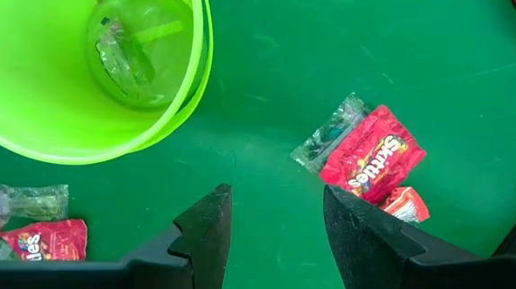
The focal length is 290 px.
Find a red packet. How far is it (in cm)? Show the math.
Pixel: (49, 241)
Edge pixels: (4, 240), (87, 240)
Size in the image = 87 - 4 = 83 px
Physical size ≈ 7.6 cm
Depth = focal length * physical size / size in the image = 290 * 7.6 / 83 = 26.6 cm
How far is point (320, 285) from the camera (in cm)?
30.2
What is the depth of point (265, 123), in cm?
26.8
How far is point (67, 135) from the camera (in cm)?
18.1
